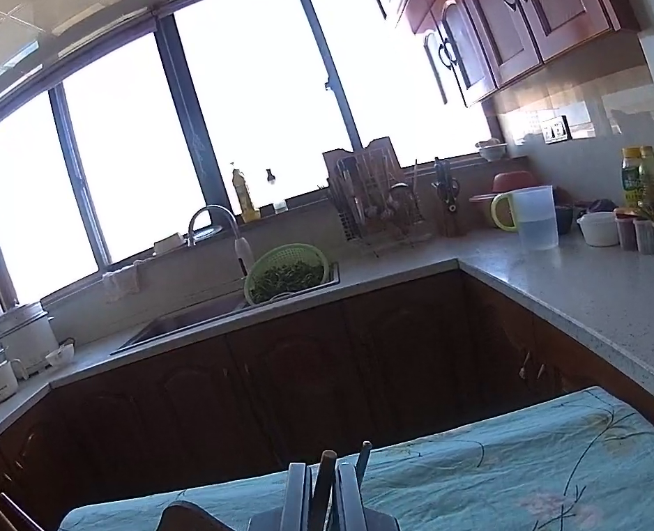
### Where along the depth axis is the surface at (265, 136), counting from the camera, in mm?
1851 millimetres.

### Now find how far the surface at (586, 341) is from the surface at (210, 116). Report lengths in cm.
177.6 centimetres.

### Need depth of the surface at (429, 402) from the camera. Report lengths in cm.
125.2 centimetres.

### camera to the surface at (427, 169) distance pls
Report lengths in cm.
153.8 centimetres.

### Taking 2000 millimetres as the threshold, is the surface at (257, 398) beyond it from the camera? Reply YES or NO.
NO.

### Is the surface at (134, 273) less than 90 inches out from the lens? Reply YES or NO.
YES.

